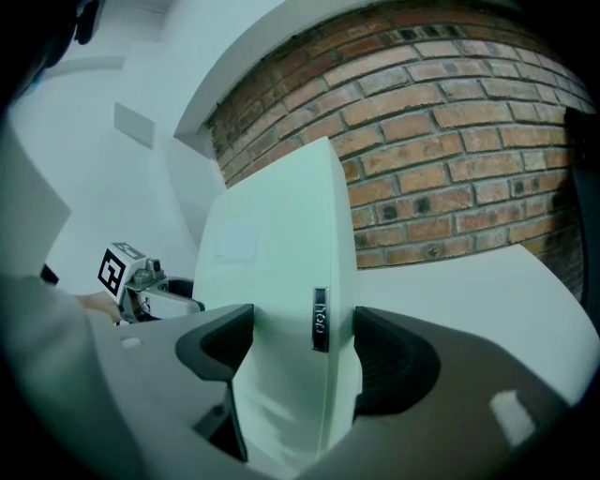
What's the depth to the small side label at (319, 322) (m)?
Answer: 0.088 m
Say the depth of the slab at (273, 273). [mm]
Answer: 112 mm
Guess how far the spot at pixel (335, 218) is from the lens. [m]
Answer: 0.104 m
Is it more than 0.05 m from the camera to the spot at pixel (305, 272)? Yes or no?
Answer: yes
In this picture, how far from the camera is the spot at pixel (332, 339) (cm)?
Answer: 8.2 cm
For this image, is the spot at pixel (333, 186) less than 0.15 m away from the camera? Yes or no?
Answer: yes
